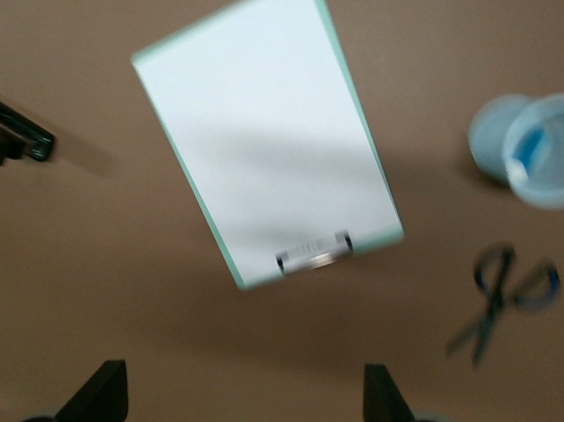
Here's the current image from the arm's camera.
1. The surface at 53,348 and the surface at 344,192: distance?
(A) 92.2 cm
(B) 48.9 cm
B
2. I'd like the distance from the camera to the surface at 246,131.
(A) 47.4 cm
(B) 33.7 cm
A
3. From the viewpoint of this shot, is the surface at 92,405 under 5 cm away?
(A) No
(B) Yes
A
